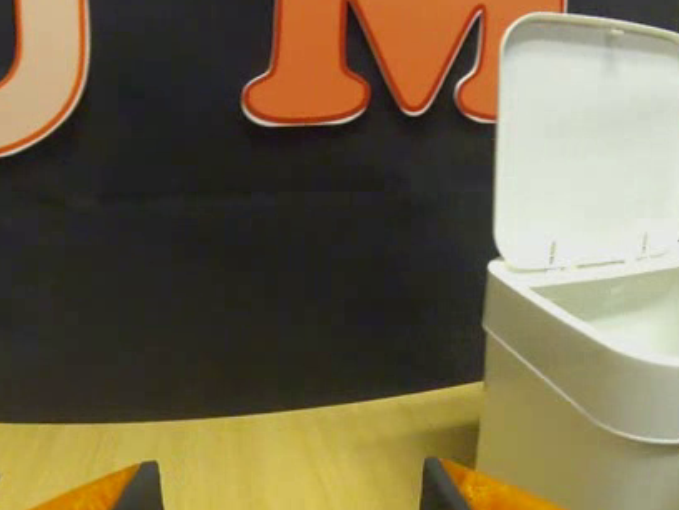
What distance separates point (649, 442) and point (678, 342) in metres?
0.243

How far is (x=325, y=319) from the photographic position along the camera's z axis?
23.36 inches

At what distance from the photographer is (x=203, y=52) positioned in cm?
43.9

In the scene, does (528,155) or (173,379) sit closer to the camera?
(528,155)

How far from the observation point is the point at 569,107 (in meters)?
0.365

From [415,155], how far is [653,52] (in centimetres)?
26.9

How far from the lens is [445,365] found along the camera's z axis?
2.163 ft

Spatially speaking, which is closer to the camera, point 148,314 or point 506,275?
point 506,275

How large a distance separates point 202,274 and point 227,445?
0.239 metres

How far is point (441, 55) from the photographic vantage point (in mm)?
488

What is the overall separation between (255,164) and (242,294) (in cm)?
15.8

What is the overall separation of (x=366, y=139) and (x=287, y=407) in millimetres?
377

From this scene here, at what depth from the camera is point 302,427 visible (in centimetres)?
62.5

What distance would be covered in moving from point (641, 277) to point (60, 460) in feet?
2.110

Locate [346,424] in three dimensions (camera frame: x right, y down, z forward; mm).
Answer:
(13, 238, 633)

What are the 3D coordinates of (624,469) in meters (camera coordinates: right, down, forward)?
(0.169, 0.140, 0.255)

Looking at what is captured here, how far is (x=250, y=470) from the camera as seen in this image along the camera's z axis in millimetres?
535

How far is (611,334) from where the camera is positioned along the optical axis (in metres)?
0.429

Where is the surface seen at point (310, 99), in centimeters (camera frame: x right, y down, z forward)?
(-2.5, -16.5, 47.8)

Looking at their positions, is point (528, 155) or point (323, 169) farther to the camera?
point (323, 169)

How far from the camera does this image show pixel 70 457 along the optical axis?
52.9cm
